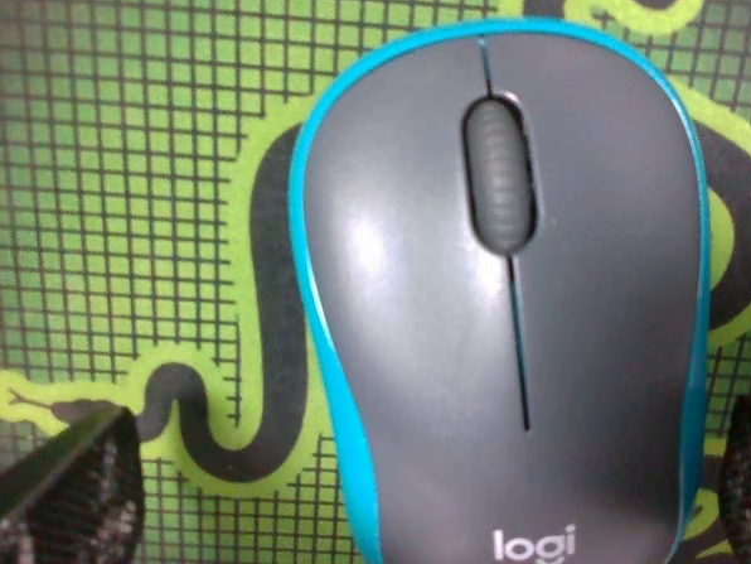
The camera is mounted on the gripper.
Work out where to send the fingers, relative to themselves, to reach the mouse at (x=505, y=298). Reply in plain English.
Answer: The arm brings its fingertips to the mouse at (x=505, y=298) by translating the gripper 0.9 centimeters right, 3.2 centimeters up and 1.0 centimeters back.
